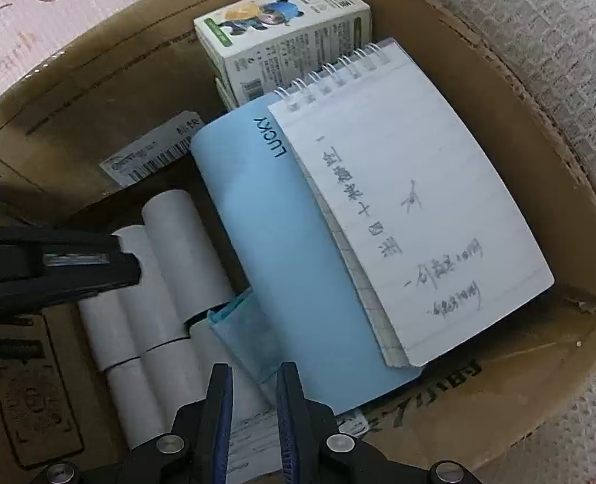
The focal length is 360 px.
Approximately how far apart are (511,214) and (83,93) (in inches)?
9.01

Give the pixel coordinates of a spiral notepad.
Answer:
(415, 235)

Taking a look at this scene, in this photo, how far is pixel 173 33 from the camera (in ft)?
0.567

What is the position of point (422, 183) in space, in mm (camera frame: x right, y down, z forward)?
(52, -24, 142)

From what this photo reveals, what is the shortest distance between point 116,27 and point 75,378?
0.733 ft

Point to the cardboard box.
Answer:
(562, 188)

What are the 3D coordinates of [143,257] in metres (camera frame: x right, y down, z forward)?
(-0.117, 0.011, 0.257)

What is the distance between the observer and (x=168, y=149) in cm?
24.3

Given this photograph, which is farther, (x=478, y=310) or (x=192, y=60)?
(x=192, y=60)

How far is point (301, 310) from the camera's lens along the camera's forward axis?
0.154 metres

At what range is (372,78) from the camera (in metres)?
0.152

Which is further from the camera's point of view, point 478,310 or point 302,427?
point 478,310

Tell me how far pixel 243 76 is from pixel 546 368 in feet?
0.596

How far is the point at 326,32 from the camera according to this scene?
163 millimetres

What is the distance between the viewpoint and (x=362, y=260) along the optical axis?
0.467 ft

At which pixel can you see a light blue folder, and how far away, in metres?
(279, 259), 0.160 metres

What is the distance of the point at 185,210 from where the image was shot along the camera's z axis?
266 millimetres

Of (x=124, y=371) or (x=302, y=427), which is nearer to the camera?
(x=302, y=427)

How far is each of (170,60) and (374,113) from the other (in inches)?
4.92

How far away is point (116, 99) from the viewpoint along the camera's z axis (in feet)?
0.617
